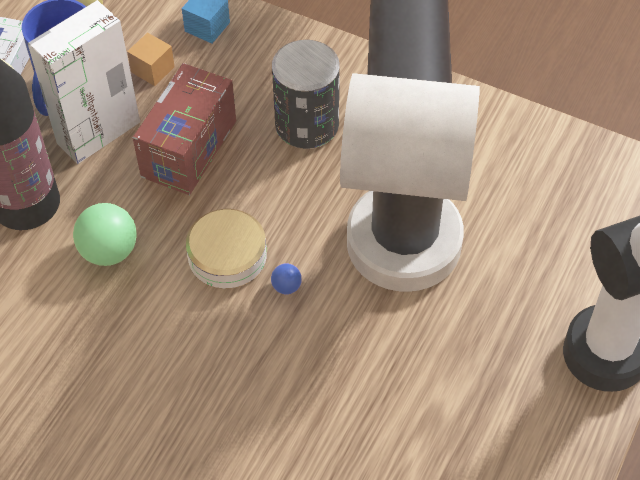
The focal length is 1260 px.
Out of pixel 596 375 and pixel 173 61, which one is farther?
pixel 173 61

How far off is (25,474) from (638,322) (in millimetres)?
608

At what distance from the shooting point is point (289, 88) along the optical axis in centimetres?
135.9

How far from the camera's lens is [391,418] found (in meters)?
1.258

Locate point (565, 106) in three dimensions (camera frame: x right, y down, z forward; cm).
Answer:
(44.3, -24.1, 227.3)

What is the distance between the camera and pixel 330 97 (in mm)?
1383

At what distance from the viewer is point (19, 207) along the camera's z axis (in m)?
1.351

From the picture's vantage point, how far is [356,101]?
0.990m

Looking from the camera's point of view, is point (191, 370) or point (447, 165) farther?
point (191, 370)

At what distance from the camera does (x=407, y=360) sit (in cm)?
129.4

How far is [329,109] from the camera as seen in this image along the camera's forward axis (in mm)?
1399

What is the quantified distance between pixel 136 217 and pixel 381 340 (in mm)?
309

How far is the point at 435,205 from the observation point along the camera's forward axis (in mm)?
1265

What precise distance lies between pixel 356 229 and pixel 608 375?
302mm

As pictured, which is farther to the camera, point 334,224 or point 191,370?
point 334,224

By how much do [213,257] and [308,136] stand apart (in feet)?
0.637

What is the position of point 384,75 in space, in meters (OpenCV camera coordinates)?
(0.053, -0.136, 1.045)
